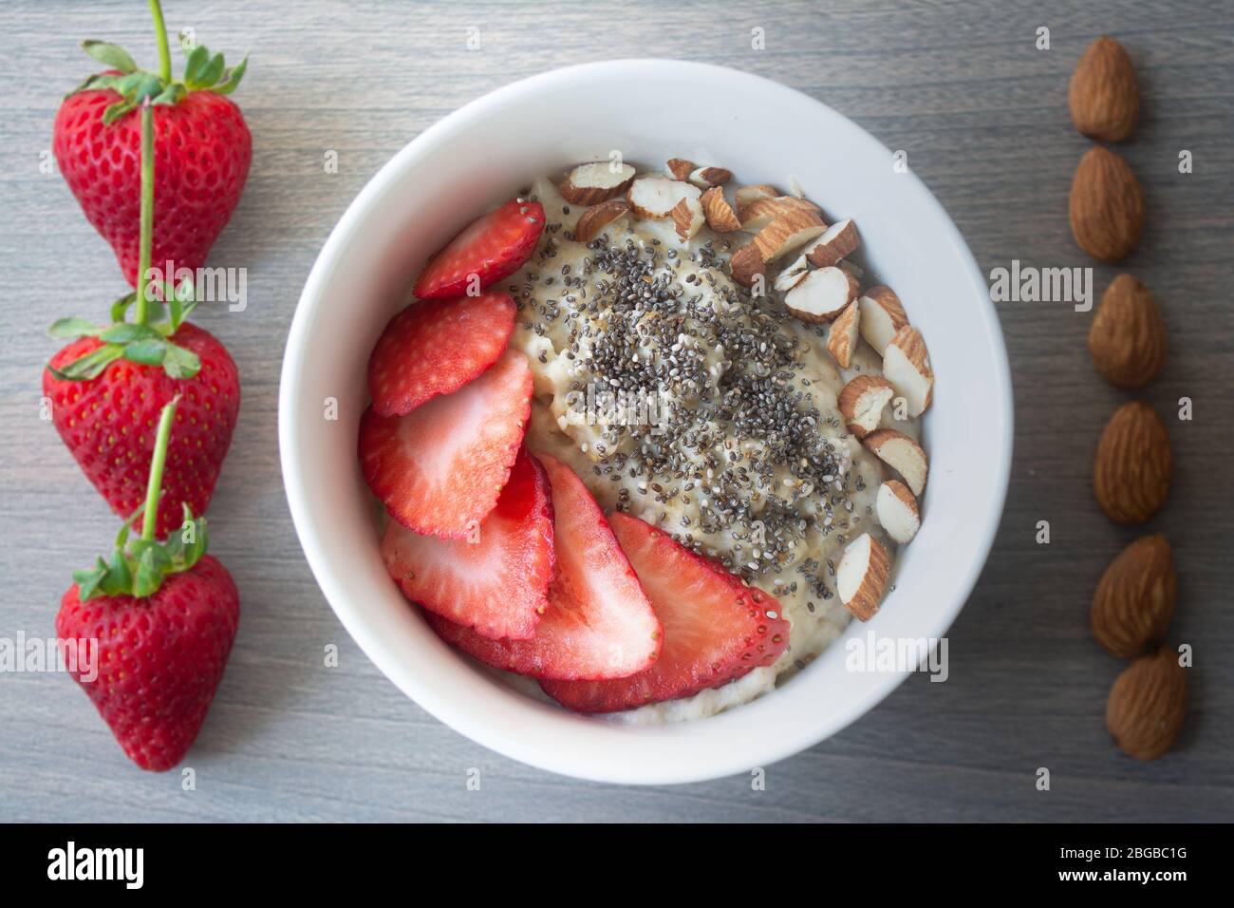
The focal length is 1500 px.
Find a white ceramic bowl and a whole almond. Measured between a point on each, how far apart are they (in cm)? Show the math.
White ceramic bowl: at (640, 135), depth: about 29.1 cm
Whole almond: at (1135, 598), depth: about 32.0 cm
Gap in the image plane: about 14.1 cm
Depth gap = 32.0 - 29.1 = 2.9 cm
Distance = sqrt(gap in the image plane^2 + depth gap^2) = sqrt(14.1^2 + 2.9^2) = 14.4 cm
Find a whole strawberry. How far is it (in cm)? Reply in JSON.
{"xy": [152, 632], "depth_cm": 30.5}
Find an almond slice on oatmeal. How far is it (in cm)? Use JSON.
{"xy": [909, 368], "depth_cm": 29.2}
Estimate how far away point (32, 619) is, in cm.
32.9
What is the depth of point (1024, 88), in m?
0.324
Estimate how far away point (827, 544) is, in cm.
29.4
